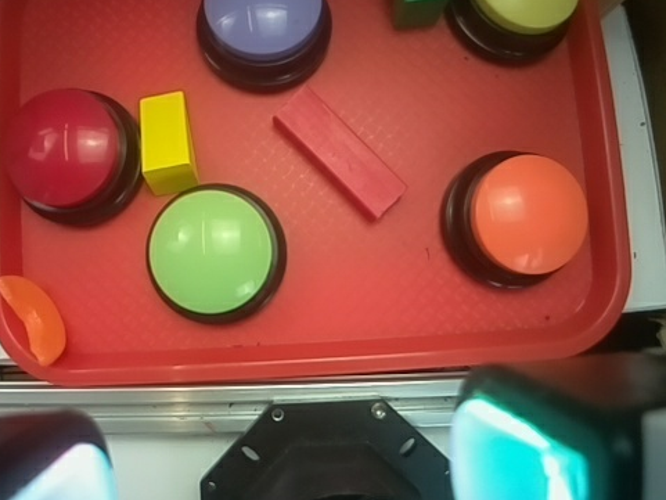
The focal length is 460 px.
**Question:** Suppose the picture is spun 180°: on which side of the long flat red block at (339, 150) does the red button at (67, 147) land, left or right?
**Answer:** right

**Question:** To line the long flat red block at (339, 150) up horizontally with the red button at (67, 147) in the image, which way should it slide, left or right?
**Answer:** left

